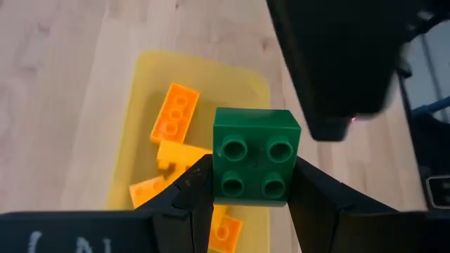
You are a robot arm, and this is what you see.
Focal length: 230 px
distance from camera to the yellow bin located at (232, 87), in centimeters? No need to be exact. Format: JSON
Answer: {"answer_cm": 24}
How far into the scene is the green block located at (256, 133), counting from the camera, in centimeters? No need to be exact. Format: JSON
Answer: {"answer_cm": 8}
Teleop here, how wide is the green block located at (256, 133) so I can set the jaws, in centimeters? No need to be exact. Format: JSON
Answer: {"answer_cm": 3}
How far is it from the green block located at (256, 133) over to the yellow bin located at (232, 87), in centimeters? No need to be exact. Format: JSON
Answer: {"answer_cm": 17}
